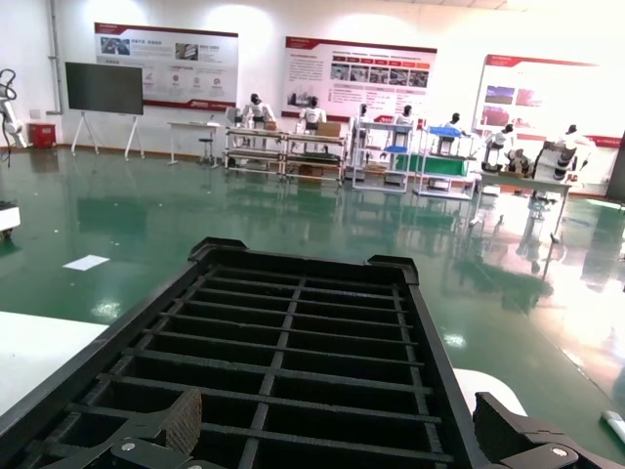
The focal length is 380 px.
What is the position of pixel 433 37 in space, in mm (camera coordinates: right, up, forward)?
(2015, 3391, 6454)

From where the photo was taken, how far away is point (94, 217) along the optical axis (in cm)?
358.2

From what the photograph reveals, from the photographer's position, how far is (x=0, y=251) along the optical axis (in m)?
2.67

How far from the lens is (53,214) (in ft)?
11.66

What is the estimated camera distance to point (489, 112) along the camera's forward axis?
6.66m

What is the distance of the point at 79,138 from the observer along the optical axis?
6.79 meters

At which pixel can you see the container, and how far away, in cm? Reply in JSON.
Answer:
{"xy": [284, 362], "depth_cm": 38.9}

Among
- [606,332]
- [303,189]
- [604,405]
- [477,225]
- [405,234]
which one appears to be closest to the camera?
[604,405]

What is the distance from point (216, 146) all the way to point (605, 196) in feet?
23.30

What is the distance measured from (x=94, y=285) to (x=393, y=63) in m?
6.01

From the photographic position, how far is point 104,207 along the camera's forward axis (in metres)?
3.93

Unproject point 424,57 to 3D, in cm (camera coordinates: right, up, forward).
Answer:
(188.1, 308.4, 651.7)

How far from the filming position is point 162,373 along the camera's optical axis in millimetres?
363

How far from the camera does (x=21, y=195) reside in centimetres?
403.1

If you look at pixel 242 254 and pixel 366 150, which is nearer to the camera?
pixel 242 254

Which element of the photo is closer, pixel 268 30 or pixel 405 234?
pixel 405 234

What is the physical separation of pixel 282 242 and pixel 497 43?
5621 mm

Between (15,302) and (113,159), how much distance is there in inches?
206.29
